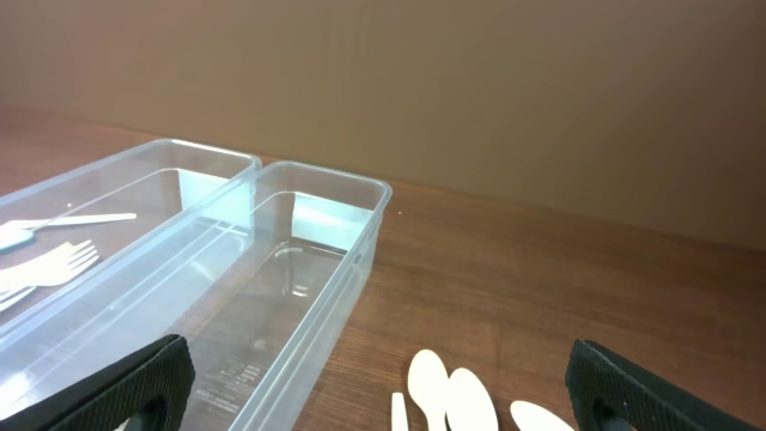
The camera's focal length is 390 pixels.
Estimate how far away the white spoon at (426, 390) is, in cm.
29.5
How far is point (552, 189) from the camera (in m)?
0.593
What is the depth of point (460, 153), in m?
0.598
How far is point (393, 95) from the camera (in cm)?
57.9
